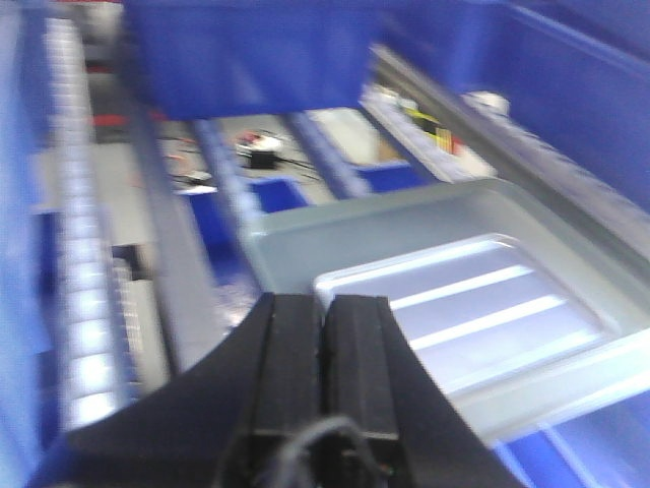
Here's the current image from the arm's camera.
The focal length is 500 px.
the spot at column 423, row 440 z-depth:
6.9 centimetres
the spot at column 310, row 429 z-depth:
7.6 centimetres
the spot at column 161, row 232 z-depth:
49.9 centimetres
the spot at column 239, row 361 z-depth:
8.8 centimetres
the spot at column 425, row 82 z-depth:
83.8 centimetres
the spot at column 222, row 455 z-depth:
6.0 centimetres
